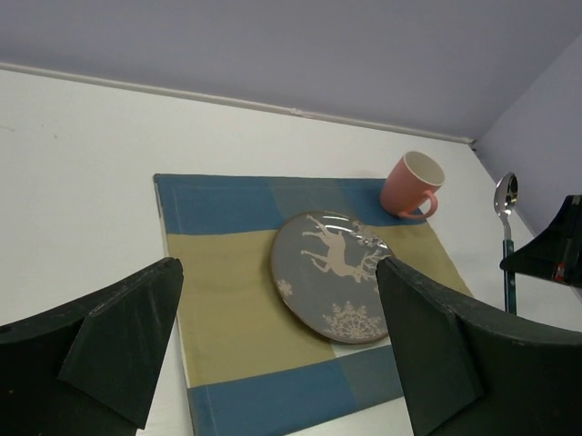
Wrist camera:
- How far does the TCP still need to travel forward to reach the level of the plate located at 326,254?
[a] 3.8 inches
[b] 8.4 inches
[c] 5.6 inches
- [b] 8.4 inches
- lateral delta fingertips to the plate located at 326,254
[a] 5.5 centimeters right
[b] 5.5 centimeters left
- [a] 5.5 centimeters right
